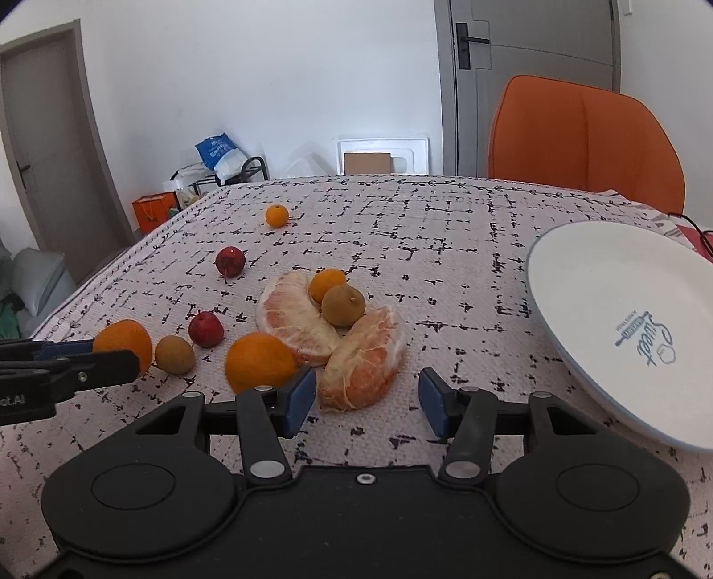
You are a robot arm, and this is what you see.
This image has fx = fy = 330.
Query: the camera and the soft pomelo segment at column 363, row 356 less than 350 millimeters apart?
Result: yes
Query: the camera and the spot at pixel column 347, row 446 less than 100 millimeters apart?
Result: no
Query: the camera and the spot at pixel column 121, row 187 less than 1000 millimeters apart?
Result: no
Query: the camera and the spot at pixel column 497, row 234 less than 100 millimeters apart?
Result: no
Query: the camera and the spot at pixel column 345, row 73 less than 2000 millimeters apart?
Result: yes
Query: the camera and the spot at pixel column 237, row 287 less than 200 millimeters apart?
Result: no
